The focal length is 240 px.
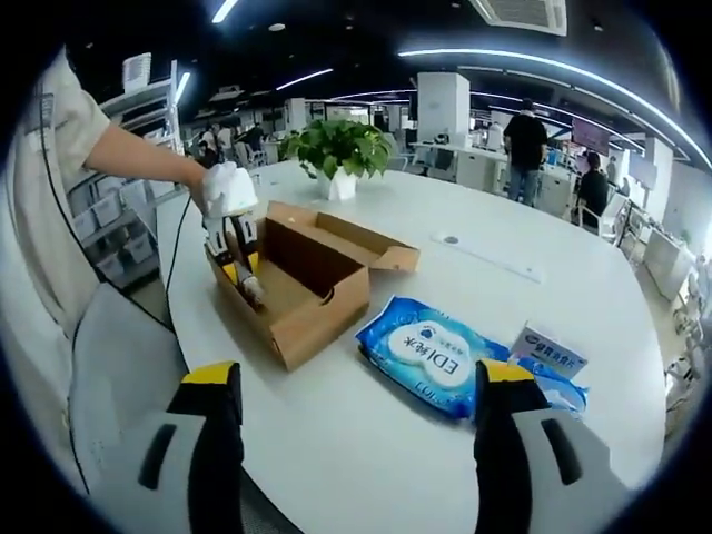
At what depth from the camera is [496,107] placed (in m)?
4.223

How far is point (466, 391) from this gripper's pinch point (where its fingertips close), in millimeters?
158

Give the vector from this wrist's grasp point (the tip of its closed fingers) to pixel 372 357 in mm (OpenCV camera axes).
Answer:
(7, 63, 146)

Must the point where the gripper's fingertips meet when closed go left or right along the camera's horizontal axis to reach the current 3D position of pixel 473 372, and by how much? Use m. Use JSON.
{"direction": "right", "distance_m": 0.122}

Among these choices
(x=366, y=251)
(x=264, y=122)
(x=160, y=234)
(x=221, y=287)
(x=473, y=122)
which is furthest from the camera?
(x=264, y=122)

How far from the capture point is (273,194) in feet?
3.128

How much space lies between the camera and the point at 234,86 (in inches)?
149.68

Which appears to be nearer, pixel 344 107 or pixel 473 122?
pixel 473 122

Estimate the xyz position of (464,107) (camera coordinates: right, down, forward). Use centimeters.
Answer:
(251.2, -364.2, 419.5)

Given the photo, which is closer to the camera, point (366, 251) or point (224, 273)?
point (224, 273)

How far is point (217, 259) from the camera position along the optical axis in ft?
1.078

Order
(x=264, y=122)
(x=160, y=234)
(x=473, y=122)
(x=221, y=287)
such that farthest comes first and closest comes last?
(x=264, y=122) > (x=473, y=122) > (x=160, y=234) > (x=221, y=287)

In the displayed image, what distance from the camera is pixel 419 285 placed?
0.416 m

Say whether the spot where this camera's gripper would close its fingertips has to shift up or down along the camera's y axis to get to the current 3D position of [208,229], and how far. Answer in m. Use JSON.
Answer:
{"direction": "up", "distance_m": 0.105}

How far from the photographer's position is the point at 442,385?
0.219 meters

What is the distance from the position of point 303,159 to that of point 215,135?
234.43 inches

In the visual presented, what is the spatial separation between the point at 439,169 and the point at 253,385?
4.608m

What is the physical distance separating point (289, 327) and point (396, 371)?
0.130 meters

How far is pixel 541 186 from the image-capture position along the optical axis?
78.31 inches

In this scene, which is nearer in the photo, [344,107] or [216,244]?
[216,244]

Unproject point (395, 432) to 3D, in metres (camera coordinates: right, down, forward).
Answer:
(0.041, 0.185, 0.204)

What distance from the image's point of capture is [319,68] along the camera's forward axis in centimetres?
383.2

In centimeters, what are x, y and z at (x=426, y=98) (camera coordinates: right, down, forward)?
(159.7, -378.6, 427.3)

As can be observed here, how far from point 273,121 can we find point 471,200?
6.294 metres

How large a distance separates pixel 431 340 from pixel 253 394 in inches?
9.28

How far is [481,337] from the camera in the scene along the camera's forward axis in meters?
0.261

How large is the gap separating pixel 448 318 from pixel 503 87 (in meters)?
6.454
